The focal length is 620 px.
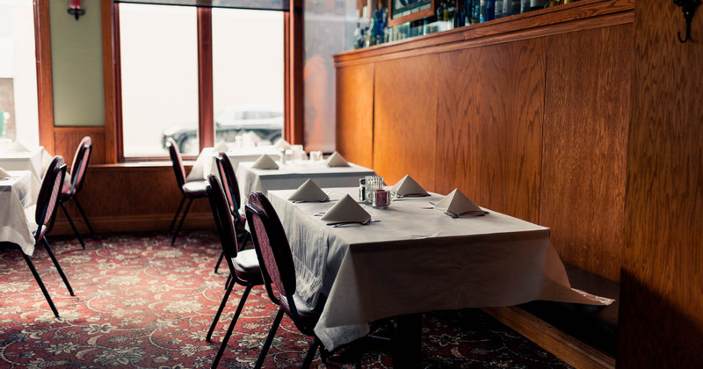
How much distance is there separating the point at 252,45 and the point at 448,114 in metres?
3.08

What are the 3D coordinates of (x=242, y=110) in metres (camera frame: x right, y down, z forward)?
(-1.19, -0.80, 6.73)

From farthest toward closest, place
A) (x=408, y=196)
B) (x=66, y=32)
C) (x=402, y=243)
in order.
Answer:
(x=66, y=32) > (x=408, y=196) > (x=402, y=243)

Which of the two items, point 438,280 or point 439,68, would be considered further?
point 439,68

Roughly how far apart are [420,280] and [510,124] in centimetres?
168

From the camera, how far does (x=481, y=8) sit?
4035mm

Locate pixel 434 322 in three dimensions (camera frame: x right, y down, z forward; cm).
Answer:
(48, 80, 358)

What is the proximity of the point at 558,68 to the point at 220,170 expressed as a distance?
87.4 inches

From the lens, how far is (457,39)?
13.7 ft

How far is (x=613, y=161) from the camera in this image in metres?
2.97

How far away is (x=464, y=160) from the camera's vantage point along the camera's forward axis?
4.19 metres

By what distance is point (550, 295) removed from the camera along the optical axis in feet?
8.19

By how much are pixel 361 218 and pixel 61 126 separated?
4.39 m

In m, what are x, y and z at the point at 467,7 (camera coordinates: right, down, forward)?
(0.79, -1.21, 4.25)

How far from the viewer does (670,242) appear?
215cm

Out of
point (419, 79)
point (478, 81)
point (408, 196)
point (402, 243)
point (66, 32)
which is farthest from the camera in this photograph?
point (66, 32)

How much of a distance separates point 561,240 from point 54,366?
2631mm

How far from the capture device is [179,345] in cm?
321

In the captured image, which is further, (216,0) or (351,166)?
(216,0)

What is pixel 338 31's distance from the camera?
21.7 ft

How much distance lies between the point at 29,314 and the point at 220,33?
378 centimetres

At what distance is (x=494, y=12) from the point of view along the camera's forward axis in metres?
3.89

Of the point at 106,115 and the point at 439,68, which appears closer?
the point at 439,68
